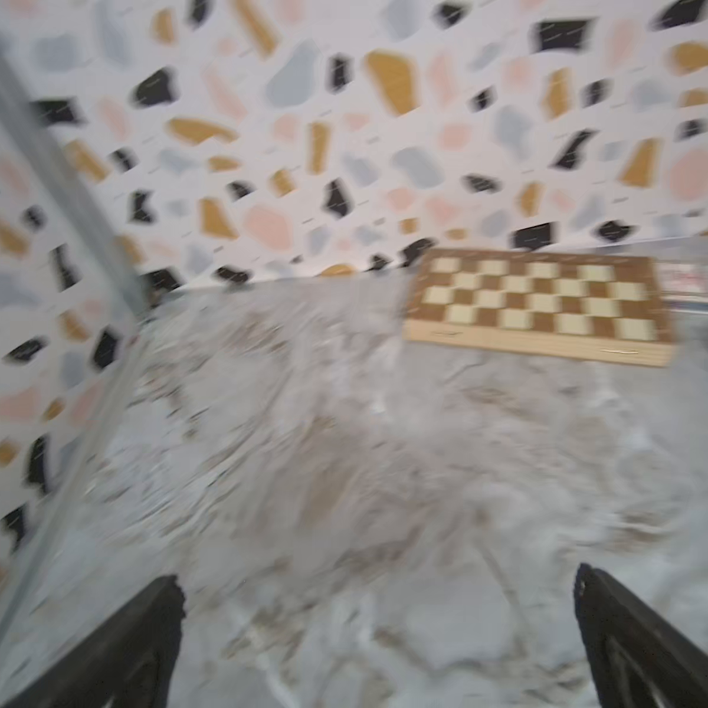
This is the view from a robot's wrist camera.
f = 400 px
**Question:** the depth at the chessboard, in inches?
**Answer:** 14.9 inches

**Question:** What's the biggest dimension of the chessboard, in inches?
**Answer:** 9.4 inches

